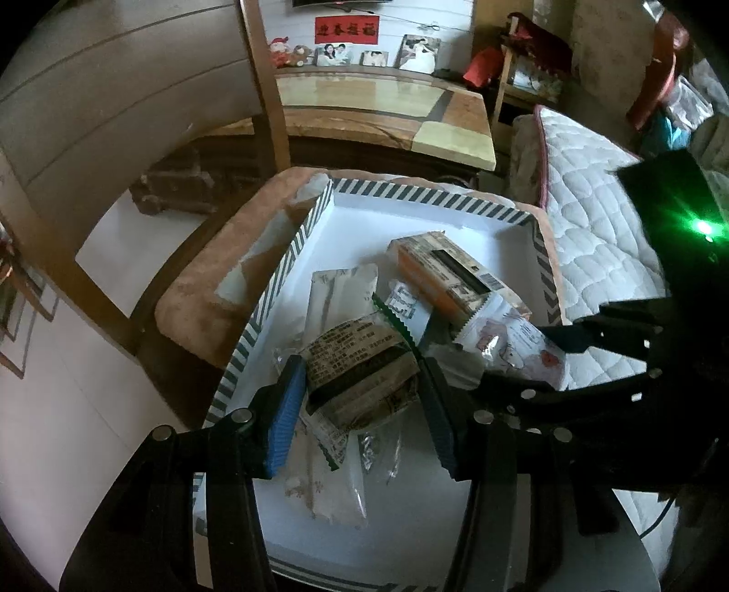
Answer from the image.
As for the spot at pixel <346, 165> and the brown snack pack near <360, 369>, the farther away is the spot at pixel <346, 165>.
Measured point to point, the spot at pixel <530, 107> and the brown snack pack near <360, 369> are 1566 millimetres apart.
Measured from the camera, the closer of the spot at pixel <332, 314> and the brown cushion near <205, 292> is the spot at pixel <332, 314>.
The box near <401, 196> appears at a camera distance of 277 millimetres.
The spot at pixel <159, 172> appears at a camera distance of 788 millimetres.
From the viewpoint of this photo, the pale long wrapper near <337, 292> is 172 millimetres away.
